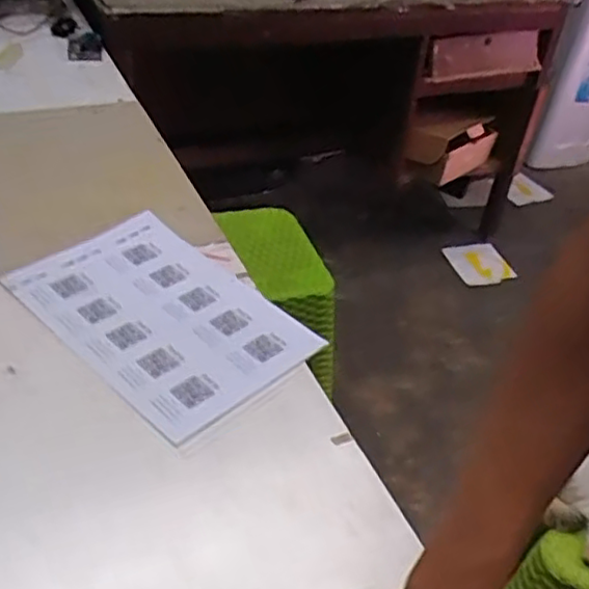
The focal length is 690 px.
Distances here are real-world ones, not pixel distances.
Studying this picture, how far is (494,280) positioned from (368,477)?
66.47 inches

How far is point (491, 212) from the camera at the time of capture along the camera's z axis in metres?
2.33

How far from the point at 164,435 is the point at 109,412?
7.3 cm

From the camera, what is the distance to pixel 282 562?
559 millimetres

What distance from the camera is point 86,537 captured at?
0.59 metres

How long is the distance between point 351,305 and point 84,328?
1347mm

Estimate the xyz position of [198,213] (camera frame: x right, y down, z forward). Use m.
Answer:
(-0.195, -0.165, 1.417)

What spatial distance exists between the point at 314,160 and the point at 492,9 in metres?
0.95

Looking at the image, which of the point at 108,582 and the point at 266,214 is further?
the point at 266,214

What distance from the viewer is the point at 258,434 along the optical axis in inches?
26.25

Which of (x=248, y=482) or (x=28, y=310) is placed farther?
(x=28, y=310)

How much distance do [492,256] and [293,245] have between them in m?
1.10

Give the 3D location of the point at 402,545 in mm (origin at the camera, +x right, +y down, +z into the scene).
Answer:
(87, 202, 553)

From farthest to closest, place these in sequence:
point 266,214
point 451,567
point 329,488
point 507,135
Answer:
point 507,135, point 266,214, point 329,488, point 451,567

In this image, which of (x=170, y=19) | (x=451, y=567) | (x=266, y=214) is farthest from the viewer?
(x=170, y=19)

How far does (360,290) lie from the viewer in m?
2.07

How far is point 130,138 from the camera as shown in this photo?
1.25 meters

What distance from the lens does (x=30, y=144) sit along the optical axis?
1166mm

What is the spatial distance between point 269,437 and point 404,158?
1413 mm

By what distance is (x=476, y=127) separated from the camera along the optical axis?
6.331ft

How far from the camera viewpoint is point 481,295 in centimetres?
211.3

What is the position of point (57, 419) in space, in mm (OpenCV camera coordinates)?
(-235, 124, 684)
